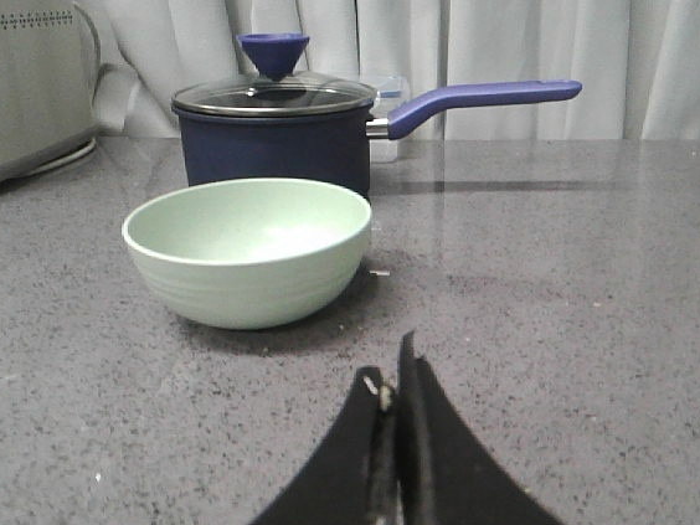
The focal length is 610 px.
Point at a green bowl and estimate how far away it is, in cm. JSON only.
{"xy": [246, 250], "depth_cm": 39.9}
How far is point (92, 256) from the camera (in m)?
0.433
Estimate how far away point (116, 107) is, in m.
0.779
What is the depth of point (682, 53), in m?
0.686
